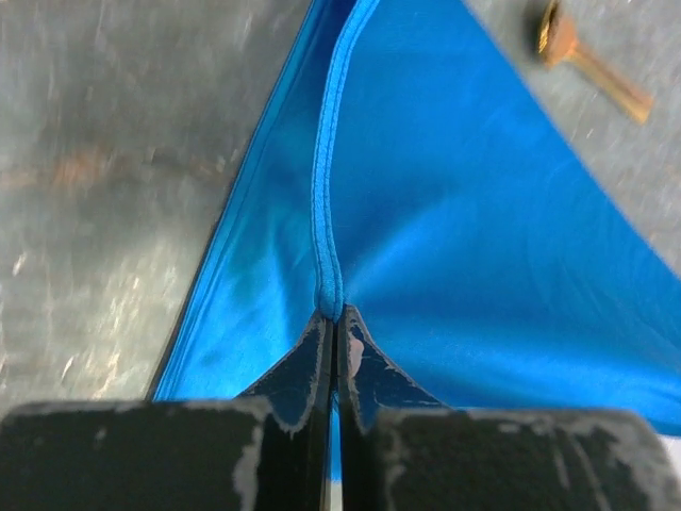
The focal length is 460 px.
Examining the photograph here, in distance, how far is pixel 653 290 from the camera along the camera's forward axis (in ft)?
1.32

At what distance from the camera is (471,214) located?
0.28 m

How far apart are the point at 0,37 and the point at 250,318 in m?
0.14

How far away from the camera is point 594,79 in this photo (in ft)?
1.08

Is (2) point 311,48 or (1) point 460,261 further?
(1) point 460,261

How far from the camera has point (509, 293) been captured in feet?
0.96

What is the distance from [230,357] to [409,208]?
0.12 metres

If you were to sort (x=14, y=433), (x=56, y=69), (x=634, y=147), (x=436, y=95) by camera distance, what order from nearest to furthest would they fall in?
(x=14, y=433) < (x=56, y=69) < (x=436, y=95) < (x=634, y=147)

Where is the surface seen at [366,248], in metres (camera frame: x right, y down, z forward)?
(0.013, -0.004, 0.239)

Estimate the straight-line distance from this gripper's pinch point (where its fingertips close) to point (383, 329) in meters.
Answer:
0.10

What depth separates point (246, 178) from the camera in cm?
19.5

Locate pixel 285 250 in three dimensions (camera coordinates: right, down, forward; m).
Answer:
(-0.025, -0.002, 0.213)

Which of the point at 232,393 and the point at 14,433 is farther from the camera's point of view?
the point at 232,393

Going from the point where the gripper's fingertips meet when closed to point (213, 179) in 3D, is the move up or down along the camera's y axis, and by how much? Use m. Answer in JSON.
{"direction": "up", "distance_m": 0.050}

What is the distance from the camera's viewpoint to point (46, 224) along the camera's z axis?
0.513 feet

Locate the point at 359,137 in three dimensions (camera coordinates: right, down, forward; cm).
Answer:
(0.9, -5.8, 22.6)

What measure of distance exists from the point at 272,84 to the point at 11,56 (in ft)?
0.29

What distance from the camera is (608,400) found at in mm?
321

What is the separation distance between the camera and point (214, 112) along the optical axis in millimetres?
179

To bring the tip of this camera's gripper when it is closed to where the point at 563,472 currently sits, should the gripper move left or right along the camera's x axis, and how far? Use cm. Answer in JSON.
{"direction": "right", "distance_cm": 1.7}

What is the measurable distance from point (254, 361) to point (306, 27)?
0.15m

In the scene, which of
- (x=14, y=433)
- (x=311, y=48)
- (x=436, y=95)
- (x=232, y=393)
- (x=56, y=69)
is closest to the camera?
(x=14, y=433)

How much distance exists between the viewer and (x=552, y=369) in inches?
11.69

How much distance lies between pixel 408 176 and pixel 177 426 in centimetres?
22.7

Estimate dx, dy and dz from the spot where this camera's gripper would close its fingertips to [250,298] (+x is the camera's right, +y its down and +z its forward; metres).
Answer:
(-0.040, 0.001, 0.063)

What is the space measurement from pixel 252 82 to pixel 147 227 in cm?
7.1
